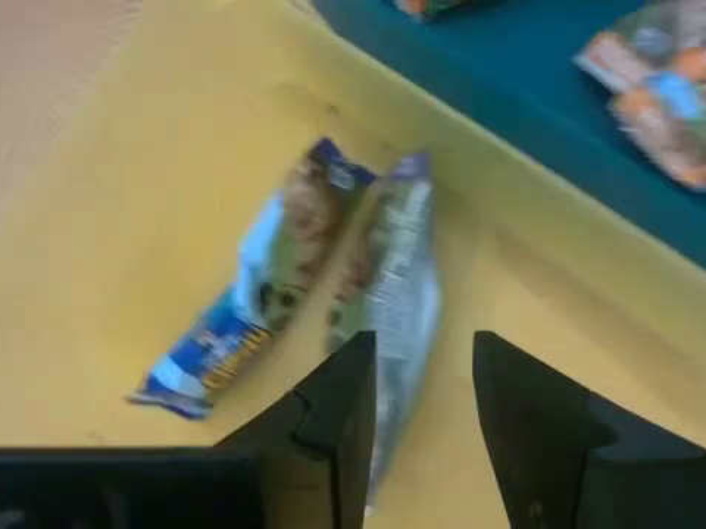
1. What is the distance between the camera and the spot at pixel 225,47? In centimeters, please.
About 24.3 centimeters.
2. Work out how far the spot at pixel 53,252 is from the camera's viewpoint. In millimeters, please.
About 260 millimeters.
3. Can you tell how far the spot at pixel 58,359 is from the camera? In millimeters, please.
About 252 millimeters.
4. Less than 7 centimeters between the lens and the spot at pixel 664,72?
No.
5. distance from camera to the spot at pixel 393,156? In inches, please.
About 8.3 inches.
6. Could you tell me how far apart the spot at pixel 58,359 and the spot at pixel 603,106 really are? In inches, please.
About 11.2 inches.
